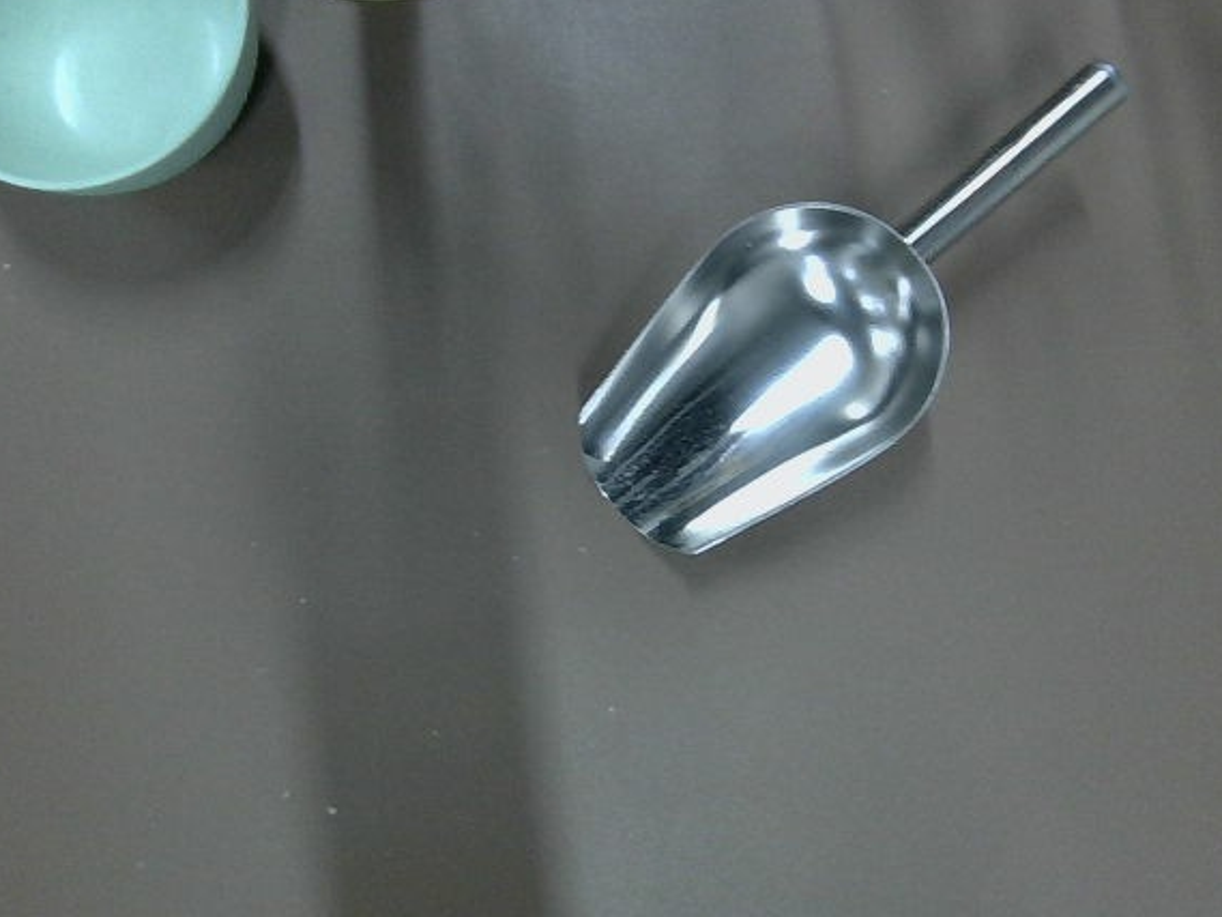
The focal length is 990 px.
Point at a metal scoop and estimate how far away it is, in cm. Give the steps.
Pixel: (789, 364)
Endpoints: (629, 520), (1070, 79)
Size in the image = sqrt((1070 - 629)**2 + (520 - 79)**2) = 624 px
Physical size ~ 22.6 cm
Depth = focal length * physical size / size in the image = 990 * 22.6 / 624 = 35.9 cm
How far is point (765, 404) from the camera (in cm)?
37.4
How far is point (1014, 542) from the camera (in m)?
0.388
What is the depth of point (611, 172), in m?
0.410
